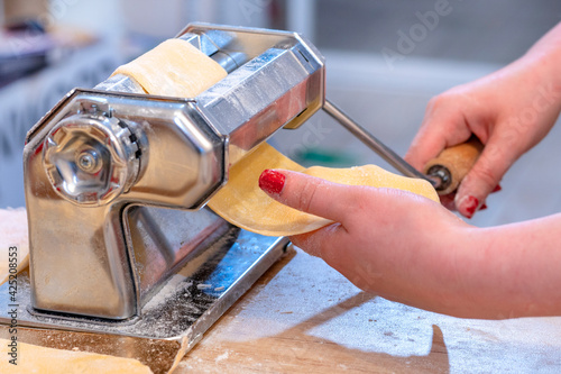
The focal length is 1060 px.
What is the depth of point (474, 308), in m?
0.631
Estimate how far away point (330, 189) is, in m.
0.654
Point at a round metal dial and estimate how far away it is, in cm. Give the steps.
Location: (91, 158)
Endpoints: (44, 152), (138, 165)
Apparent size = √((138 - 44)² + (165 - 152)²) = 95 px
Real size ≈ 5.5 cm
Depth = focal length · real size / apparent size = 1060 · 5.5 / 95 = 61.4 cm
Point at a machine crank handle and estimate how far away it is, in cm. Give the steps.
Location: (434, 169)
Endpoints: (323, 109), (467, 173)
Apparent size = √((467 - 323)² + (173 - 109)²) = 158 px
Real size ≈ 12.6 cm
Depth = focal length · real size / apparent size = 1060 · 12.6 / 158 = 84.5 cm
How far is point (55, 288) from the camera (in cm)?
67.6
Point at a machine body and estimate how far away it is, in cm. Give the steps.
Location: (152, 173)
Endpoints: (28, 308), (295, 34)
Apparent size = √((295 - 28)² + (308 - 34)²) = 383 px
Real size ≈ 23.7 cm
Depth = focal length · real size / apparent size = 1060 · 23.7 / 383 = 65.6 cm
